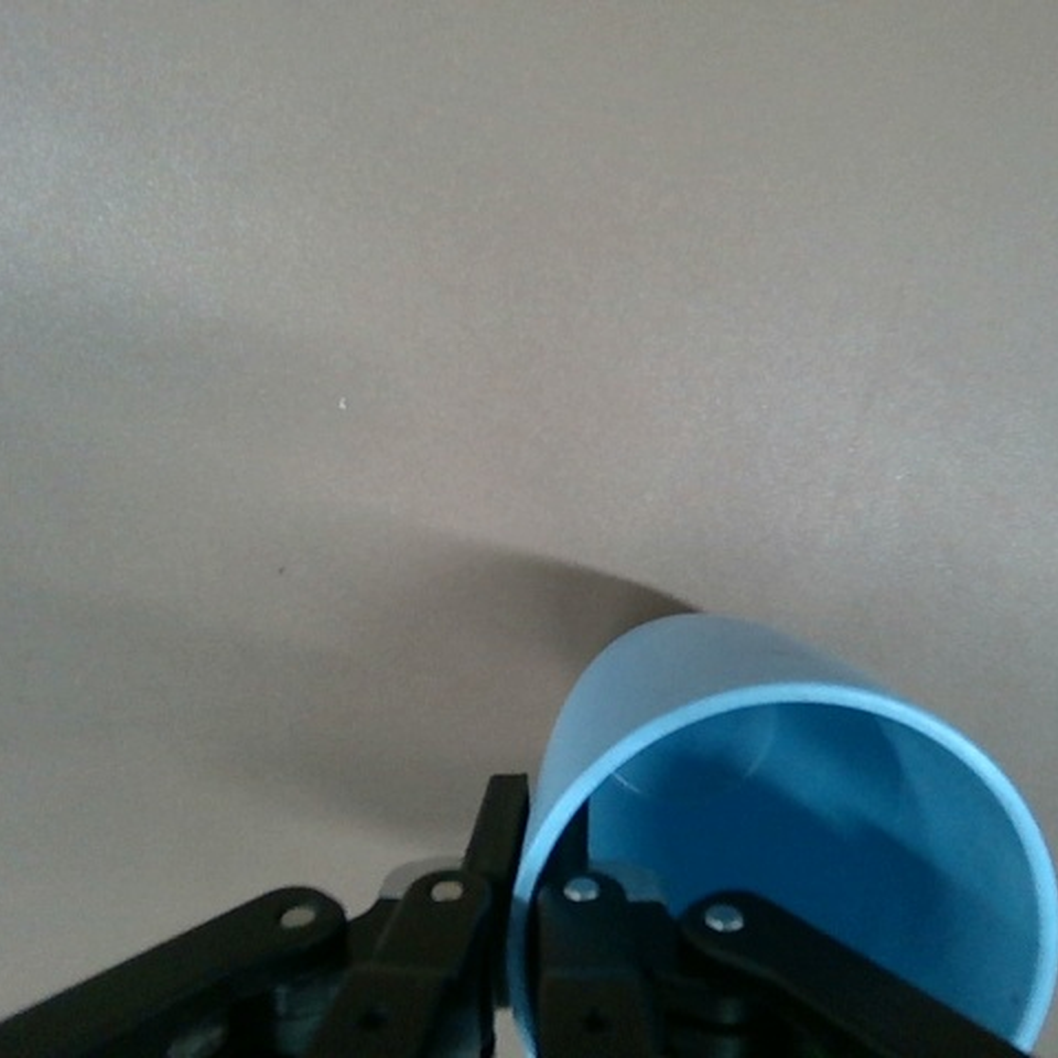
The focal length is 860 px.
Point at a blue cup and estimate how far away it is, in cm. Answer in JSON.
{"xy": [737, 761], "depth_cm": 21.6}
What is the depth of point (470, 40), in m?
0.19
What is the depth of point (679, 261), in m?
0.20
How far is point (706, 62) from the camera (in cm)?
19.2
